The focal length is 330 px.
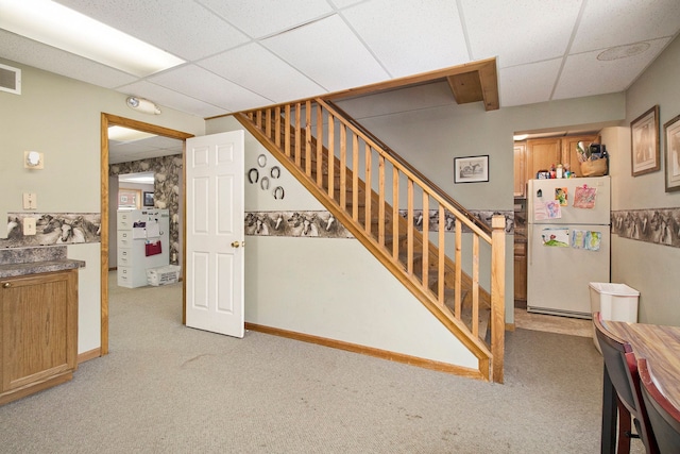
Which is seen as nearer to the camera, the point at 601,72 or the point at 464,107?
the point at 601,72

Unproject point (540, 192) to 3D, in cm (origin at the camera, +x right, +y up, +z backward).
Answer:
(257, 44, -427)

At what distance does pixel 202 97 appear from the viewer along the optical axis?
3244 millimetres

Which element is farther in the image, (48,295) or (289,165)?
(289,165)

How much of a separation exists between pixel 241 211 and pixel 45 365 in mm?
1903

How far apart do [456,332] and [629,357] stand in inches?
68.9

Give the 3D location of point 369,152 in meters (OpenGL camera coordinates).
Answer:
(0.27, 0.68, -3.02)

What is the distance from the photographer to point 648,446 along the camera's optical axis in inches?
34.2

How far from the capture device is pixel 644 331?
1463 mm

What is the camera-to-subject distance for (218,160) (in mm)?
3555

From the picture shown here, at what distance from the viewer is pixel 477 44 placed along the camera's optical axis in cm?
226

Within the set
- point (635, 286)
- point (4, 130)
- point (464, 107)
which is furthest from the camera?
point (464, 107)

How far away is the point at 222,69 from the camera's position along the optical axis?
263cm

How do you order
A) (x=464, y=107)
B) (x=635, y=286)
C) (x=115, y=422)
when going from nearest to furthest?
(x=115, y=422)
(x=635, y=286)
(x=464, y=107)

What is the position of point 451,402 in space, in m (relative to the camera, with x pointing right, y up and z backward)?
(0.75, -1.19, -2.25)

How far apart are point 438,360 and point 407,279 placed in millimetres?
701

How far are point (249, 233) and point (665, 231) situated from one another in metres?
3.64

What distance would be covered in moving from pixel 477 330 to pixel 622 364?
65.9 inches

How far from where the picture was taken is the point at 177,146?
232 inches

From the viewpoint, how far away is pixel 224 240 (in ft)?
11.5

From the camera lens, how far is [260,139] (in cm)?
360

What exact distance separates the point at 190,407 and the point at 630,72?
4.22m
